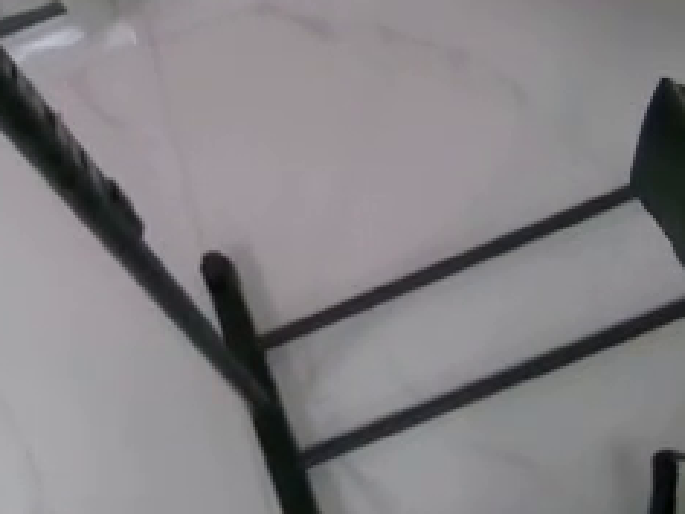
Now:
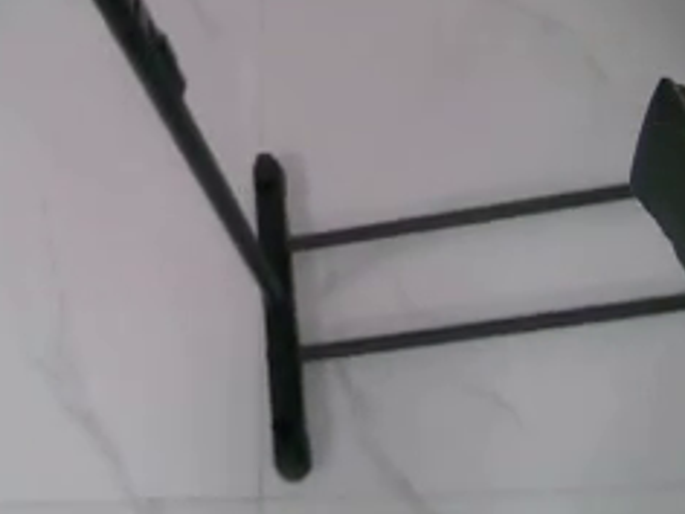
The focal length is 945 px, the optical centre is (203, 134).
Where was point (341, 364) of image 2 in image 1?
[346, 461]
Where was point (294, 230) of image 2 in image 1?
[261, 327]
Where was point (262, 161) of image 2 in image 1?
[210, 260]
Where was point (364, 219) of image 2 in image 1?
[328, 297]
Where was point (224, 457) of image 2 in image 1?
out of view
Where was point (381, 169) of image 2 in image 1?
[332, 240]
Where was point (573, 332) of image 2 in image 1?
[570, 368]
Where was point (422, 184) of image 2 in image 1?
[377, 247]
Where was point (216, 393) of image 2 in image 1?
out of view
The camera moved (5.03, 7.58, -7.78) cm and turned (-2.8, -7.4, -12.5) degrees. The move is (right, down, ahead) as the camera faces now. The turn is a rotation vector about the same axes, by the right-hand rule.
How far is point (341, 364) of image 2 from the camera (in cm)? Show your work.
In image 1: (346, 461)
Lens distortion: small
Corrected for the turn = (346, 461) rotated by (2.8, 7.4, 12.5) degrees = (399, 454)
Parallax in y = 454 - 364 = 90 px
Pixels from centre = 454 - 134 = 320 px
Depth = (focal length * move down - pixels from centre * move ahead) / parallax = (945 * 7.58 - 320 * (-7.78)) / 90 = (7163.1 - (-2489.6)) / 90 = 9652.7 / 90 = 107.3 cm
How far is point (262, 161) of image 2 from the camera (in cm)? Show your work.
In image 1: (210, 260)
Lens distortion: small
Corrected for the turn = (210, 260) rotated by (2.8, 7.4, 12.5) degrees = (309, 226)
Parallax in y = 226 - 161 = 65 px
Pixels from centre = 226 - 134 = 92 px
Depth = (focal length * move down - pixels from centre * move ahead) / parallax = (945 * 7.58 - 92 * (-7.78)) / 65 = (7163.1 - (-715.76)) / 65 = 7878.86 / 65 = 121.2 cm
